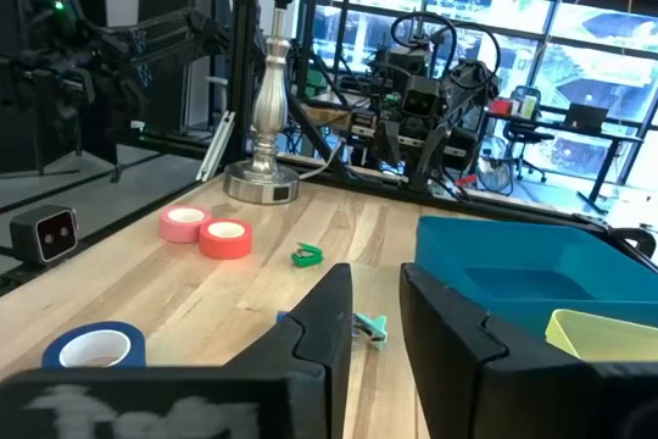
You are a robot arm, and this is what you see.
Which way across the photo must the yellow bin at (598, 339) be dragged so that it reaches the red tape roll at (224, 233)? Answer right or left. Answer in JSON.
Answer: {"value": "left"}
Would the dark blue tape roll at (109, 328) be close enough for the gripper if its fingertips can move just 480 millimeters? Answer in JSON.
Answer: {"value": true}
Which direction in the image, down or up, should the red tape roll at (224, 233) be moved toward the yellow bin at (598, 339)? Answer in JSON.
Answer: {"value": "down"}
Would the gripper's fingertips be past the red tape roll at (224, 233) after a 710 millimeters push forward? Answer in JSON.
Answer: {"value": true}
